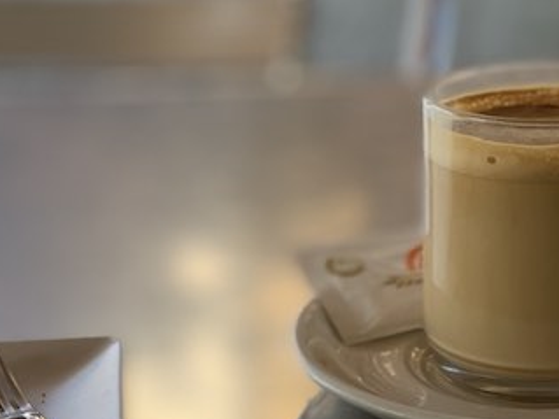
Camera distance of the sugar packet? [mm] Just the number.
812

